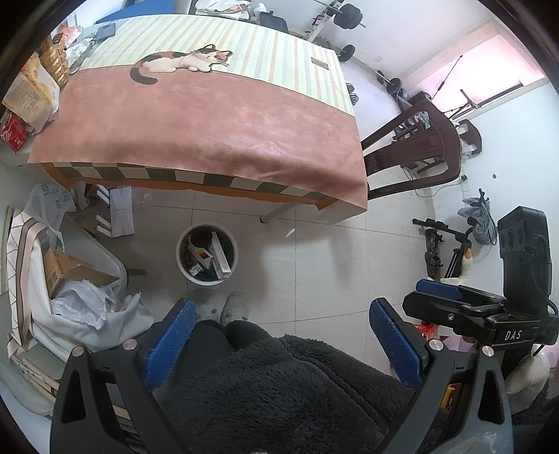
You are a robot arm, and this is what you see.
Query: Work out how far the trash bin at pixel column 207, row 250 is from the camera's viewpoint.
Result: 33.4 in
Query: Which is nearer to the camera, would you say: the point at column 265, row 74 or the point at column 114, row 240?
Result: the point at column 265, row 74
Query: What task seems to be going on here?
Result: Unclear, maybe tidying up the room.
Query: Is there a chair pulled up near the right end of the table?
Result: Yes, a brown one.
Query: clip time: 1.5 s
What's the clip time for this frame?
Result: The clip time is 1.5 s.
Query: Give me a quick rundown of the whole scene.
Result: A fisheye view looks down into a tiled room with a table or bed-like surface covered in a brownish-pink cloth with a striped section and a cat figure on it. A round bin with some litter sits on the floor, with bags and a cardboard box on the left and a brown chair and gym weights on the right. Black gripper hardware shows along the bottom and right edges.
